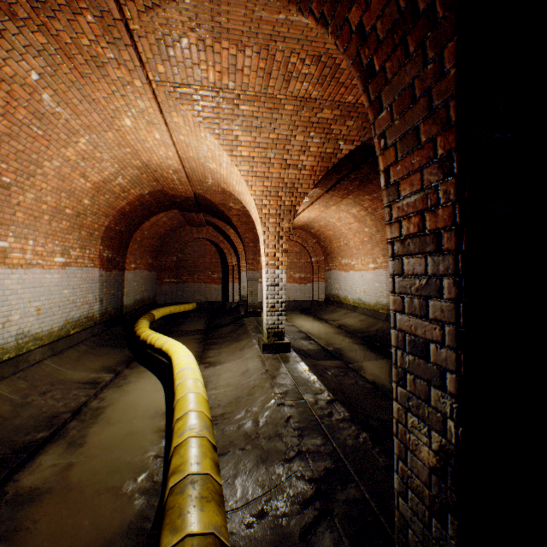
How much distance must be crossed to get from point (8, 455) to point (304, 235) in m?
14.5

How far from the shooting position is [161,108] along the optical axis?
4.41 metres

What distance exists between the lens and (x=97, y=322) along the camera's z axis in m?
8.09

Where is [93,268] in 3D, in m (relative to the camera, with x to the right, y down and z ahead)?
(-5.11, -0.13, 7.77)

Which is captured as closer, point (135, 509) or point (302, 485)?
point (302, 485)

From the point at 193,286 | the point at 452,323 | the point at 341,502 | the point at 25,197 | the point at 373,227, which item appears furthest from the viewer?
the point at 193,286

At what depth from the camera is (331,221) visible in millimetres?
12492

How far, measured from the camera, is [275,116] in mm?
4449

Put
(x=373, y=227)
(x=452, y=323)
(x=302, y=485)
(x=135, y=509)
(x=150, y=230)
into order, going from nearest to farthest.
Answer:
1. (x=452, y=323)
2. (x=302, y=485)
3. (x=135, y=509)
4. (x=373, y=227)
5. (x=150, y=230)

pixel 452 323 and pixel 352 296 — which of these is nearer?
pixel 452 323

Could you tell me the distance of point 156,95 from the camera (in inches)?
160

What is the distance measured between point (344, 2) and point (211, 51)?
8.23 feet

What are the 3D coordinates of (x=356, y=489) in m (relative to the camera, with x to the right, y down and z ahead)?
(0.66, 1.72, 2.18)

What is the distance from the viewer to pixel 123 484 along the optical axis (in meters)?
2.86

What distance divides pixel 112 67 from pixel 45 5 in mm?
793

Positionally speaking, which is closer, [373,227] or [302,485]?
[302,485]

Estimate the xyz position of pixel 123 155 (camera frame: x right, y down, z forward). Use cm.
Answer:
(-325, -257, 593)

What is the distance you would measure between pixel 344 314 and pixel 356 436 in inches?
397

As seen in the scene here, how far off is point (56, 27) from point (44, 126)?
74.9 inches

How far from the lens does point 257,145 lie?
4.89 meters

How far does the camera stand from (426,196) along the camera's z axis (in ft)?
3.77

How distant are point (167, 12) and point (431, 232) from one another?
3.32m

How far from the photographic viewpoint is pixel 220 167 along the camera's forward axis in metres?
5.84
